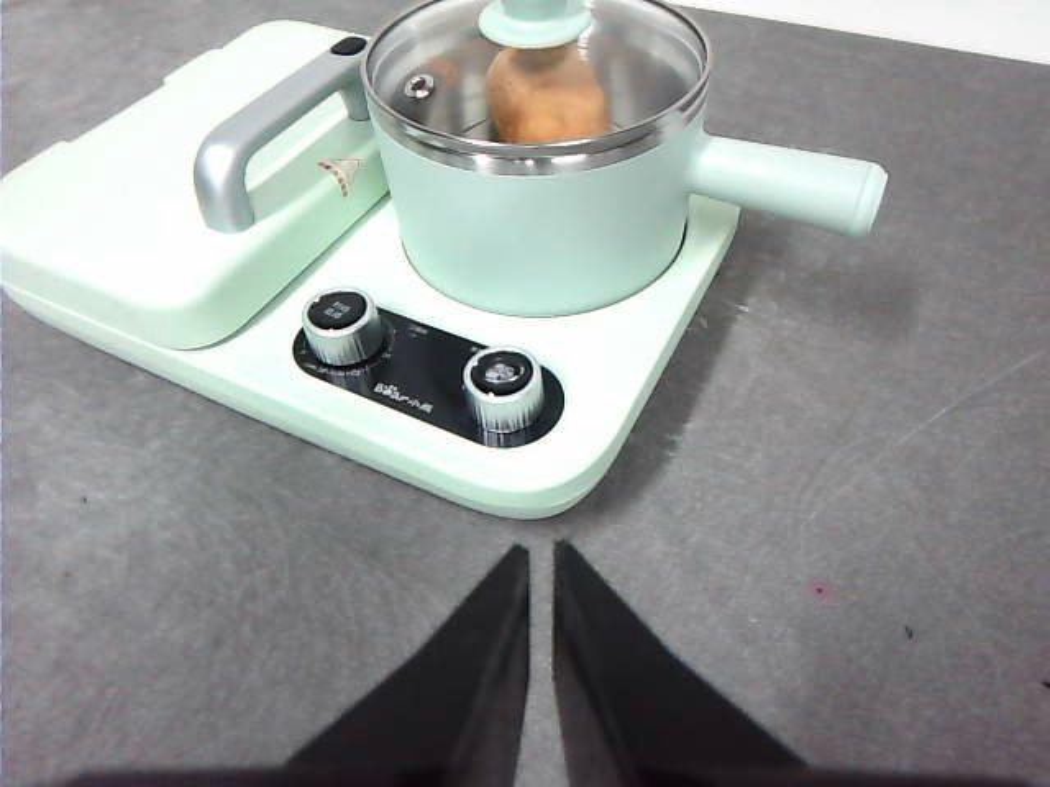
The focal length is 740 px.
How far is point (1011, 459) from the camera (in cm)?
35.8
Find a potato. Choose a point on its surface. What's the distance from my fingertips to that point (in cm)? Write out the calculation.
Where the fingertips would meet: at (544, 568), depth ≈ 12.3 cm
Potato: at (545, 97), depth ≈ 33.5 cm
Forward = object depth - fingertip depth = 33.5 - 12.3 = 21.2 cm
Right of the fingertips ≈ 0.2 cm
Down from the fingertips ≈ -16.2 cm
Total distance = sqrt(forward^2 + right^2 + down^2) = sqrt(21.2^2 + 0.2^2 + (-16.2)^2) = 26.7 cm
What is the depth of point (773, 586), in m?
0.321
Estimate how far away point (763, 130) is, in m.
0.552
